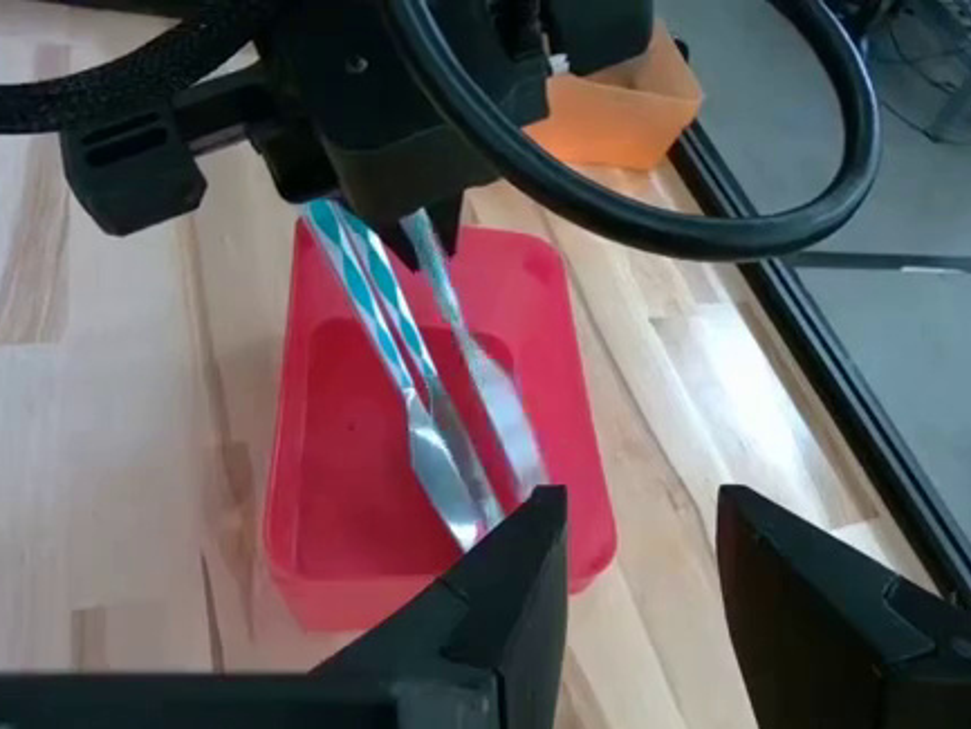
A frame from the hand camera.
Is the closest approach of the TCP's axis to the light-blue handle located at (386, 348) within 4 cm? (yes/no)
no
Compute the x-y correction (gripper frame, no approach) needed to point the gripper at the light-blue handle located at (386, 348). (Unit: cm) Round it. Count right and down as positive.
[-10, 4]
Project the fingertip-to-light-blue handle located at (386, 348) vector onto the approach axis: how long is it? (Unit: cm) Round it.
21
